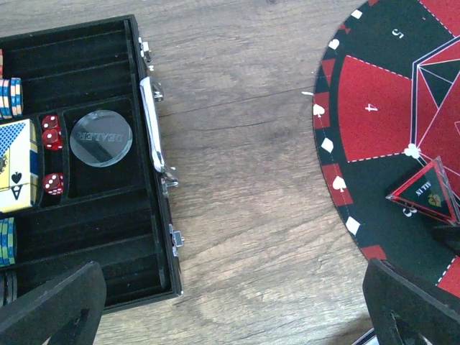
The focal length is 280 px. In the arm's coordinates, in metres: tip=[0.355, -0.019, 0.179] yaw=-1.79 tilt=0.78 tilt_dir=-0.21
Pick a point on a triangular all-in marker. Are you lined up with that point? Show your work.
Triangular all-in marker: pixel (427, 193)
Where the gripper would land if it went straight down: (236, 277)
Error right in the picture ≈ 0.186 m
Error up in the picture ≈ 0.074 m
Picture right, in the arm's axes = (cos(yaw), sin(yaw)) = (cos(-1.79), sin(-1.79)) = (-0.217, -0.976)
Picture up, in the arm's axes = (-sin(yaw), cos(yaw)) = (0.976, -0.217)
Move = error right × picture right + error up × picture up = 0.186 × (-0.217, -0.976) + 0.074 × (0.976, -0.217) = (0.032, -0.198) m
Target = tip + move = (0.355, -0.019) + (0.032, -0.198) = (0.387, -0.217) m
Length of the move = √(0.032² + (-0.198)²) = 0.201 m
Lined up (within 0.02 m)? 0.201 ≥ 0.02, so no
